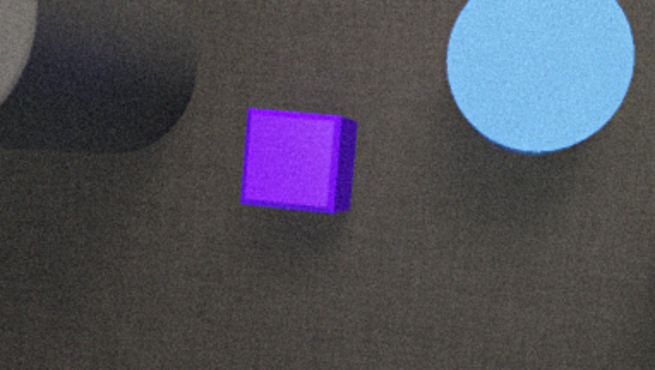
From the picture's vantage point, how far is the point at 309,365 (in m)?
0.23

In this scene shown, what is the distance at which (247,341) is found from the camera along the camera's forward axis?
23.2 centimetres

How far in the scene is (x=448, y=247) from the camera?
0.22 metres

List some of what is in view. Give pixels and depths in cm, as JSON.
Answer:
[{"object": "cylinder", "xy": [540, 59], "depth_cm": 18.2}, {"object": "cube", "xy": [299, 161], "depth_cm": 20.3}]

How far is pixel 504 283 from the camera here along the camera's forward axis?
215mm

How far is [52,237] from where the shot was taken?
0.806ft

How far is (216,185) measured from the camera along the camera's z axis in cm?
23.4

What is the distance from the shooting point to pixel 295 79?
22.8cm

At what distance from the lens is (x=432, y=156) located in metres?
0.22

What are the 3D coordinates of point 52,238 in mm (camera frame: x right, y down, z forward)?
(-82, 17, 246)
